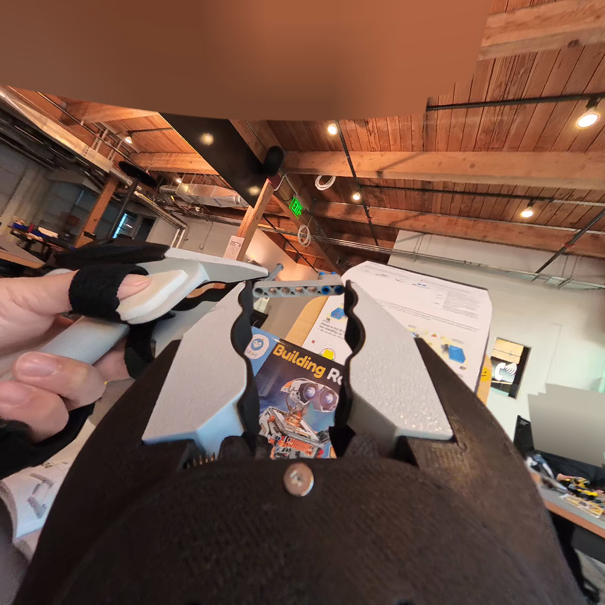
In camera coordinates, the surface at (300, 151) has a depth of 386.3cm.
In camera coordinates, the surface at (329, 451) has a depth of 30.7cm.
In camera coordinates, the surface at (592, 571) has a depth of 145.0cm.
